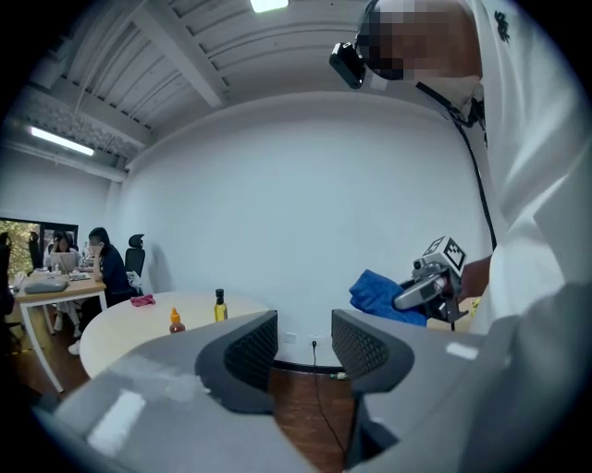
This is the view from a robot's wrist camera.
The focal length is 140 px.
[request] Where in the image can you see the oil bottle?
[reply] x=220, y=305
